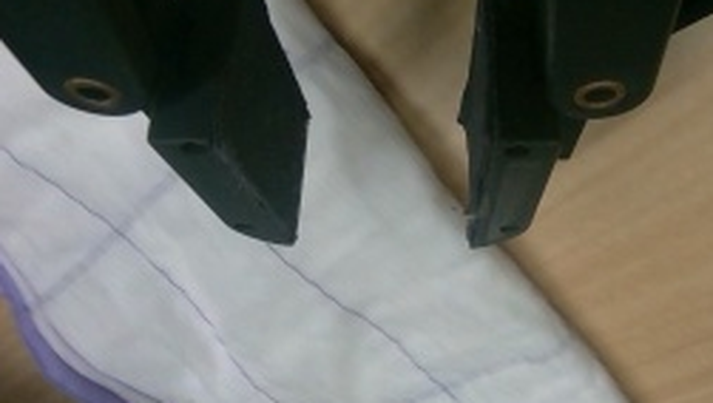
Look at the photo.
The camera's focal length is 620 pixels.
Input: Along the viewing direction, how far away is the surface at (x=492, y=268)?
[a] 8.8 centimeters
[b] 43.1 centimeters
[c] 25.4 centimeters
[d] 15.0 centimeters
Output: [d]
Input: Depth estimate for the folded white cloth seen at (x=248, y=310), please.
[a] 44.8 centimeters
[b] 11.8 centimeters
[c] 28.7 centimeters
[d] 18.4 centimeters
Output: [d]
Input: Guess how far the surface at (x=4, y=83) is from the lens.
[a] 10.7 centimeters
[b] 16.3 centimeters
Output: [b]
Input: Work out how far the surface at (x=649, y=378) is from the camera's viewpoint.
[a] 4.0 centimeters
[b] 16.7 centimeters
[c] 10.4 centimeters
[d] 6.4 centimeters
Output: [b]
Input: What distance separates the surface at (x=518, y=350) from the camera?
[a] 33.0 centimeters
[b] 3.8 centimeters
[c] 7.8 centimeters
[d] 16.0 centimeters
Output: [d]
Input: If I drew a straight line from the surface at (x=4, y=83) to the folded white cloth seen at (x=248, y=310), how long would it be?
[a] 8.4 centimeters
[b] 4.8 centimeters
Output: [a]
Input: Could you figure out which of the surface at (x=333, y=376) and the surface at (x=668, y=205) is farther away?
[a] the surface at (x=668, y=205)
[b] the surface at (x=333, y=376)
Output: [b]
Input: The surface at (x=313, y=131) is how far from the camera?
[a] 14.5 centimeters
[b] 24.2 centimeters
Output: [a]
